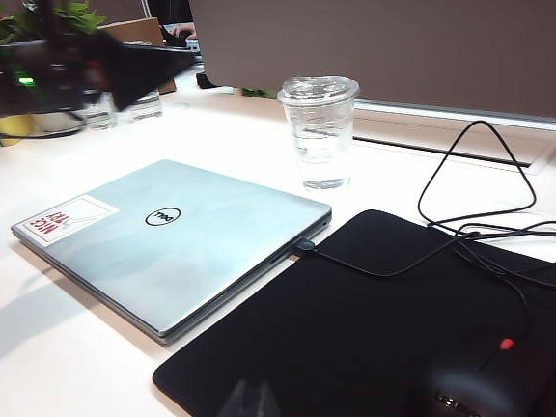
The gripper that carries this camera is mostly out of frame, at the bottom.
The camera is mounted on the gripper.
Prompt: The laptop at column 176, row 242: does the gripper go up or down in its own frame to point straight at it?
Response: down

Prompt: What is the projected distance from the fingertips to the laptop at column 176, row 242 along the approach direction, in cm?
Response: 30.5 centimetres

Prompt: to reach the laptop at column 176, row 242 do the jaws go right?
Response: no

